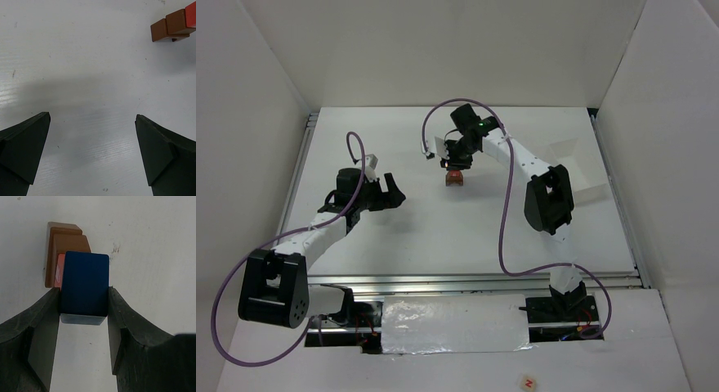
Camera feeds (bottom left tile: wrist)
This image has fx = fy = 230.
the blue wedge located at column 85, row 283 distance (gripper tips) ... 1.0 centimeters
